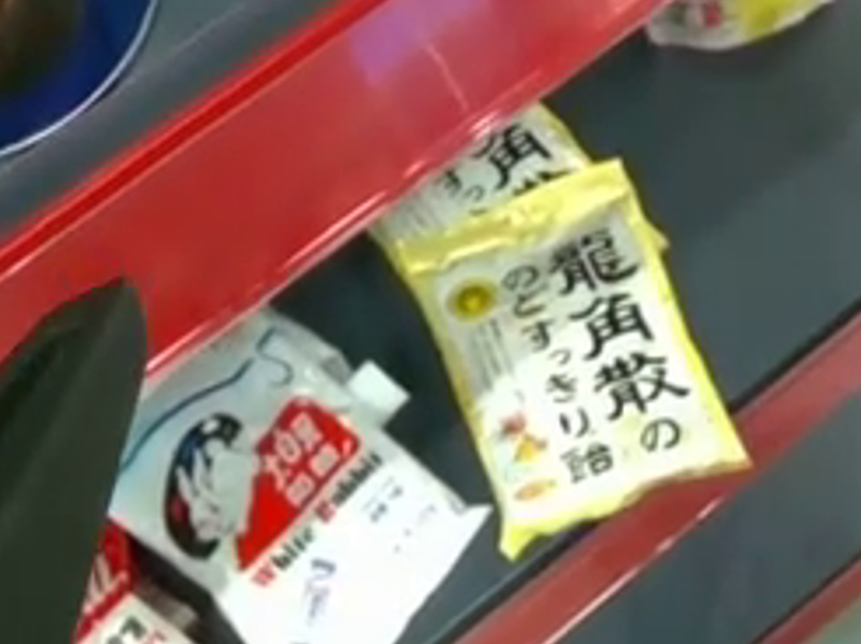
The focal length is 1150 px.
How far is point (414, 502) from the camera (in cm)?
59.5
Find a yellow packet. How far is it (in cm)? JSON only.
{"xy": [547, 292], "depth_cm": 62.6}
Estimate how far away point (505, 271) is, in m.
0.636
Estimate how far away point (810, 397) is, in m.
0.635
